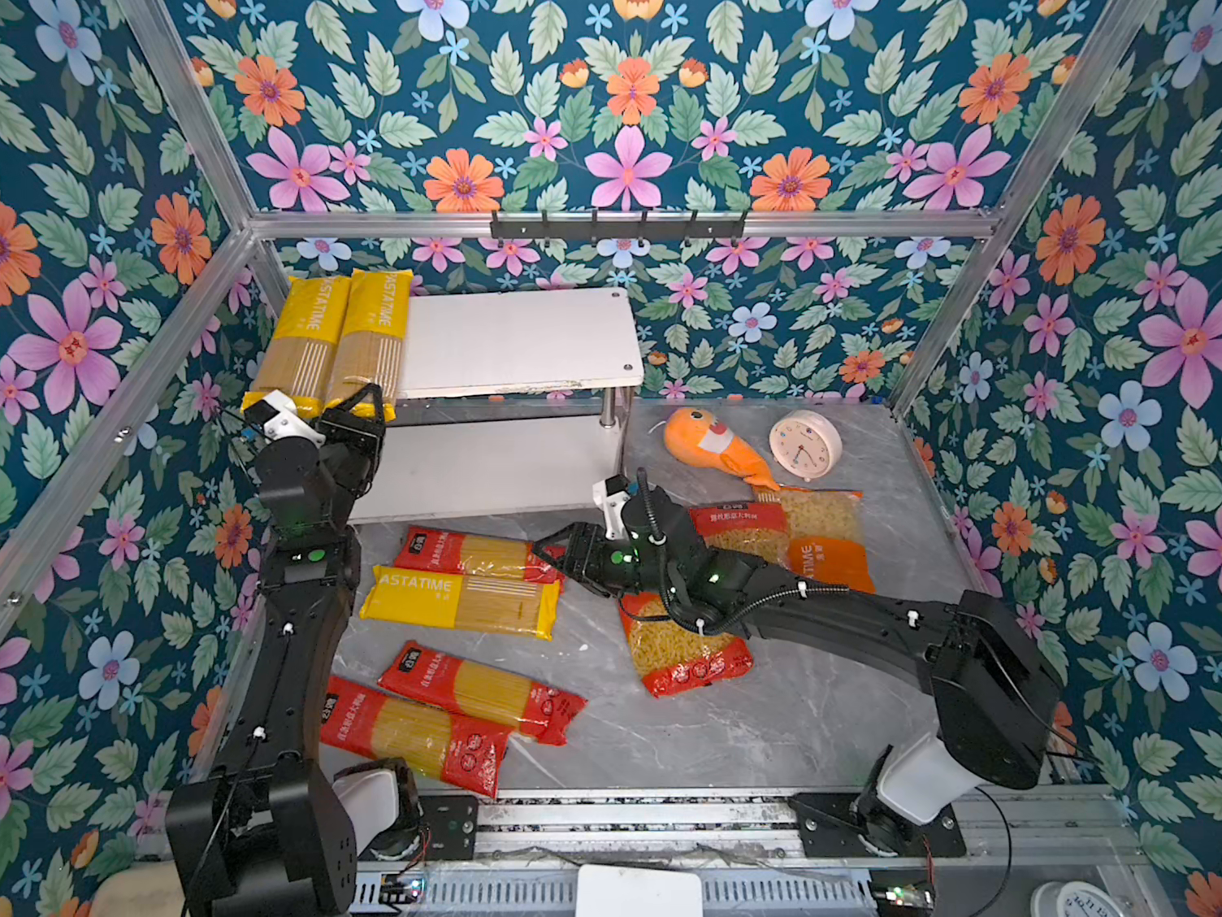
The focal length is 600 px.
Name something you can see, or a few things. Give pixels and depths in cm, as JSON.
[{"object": "orange macaroni bag", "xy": [825, 538], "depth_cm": 98.3}, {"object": "black hook rail", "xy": [546, 231], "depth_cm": 93.5}, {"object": "orange fish plush toy", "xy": [691, 432], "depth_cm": 106.6}, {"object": "pink round alarm clock", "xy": [808, 443], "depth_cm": 105.7}]
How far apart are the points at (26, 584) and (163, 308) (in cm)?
39.4
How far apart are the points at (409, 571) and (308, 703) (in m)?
0.490
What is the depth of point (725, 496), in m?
1.080
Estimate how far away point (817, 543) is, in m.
0.974
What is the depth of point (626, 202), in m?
0.940
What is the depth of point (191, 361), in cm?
85.9
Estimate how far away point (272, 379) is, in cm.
74.3
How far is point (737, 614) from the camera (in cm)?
58.7
